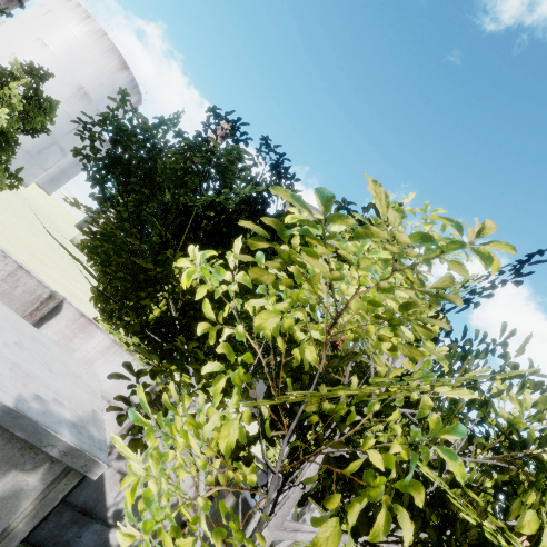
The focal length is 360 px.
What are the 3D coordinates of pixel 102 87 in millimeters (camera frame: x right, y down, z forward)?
(-37462, -41112, 78017)

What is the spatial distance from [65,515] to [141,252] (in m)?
5.53

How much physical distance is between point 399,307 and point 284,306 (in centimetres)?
93

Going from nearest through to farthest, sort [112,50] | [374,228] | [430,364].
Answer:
[374,228] < [430,364] < [112,50]

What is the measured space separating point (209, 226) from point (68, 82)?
85.9 meters

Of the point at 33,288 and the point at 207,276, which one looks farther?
the point at 33,288

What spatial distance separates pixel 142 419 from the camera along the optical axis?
2.18 m

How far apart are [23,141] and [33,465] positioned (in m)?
90.0

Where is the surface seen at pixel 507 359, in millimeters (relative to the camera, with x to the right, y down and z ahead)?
(2294, 838, 3455)

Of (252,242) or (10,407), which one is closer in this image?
(252,242)

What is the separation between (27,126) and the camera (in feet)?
43.8

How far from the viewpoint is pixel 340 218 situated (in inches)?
56.1

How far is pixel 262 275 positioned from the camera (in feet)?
6.78

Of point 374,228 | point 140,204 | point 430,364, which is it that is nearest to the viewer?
point 374,228

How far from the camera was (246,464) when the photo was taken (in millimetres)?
3119

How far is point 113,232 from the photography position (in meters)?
4.21

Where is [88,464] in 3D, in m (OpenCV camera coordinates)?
(-1.79, 1.84, 3.55)

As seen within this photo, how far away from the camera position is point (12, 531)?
342cm

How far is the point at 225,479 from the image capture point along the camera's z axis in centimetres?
361

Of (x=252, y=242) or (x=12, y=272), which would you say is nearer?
(x=252, y=242)

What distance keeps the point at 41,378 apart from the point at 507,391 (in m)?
4.72

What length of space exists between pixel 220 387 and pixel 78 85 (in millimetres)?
92540

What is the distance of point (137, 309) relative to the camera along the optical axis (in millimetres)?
4552
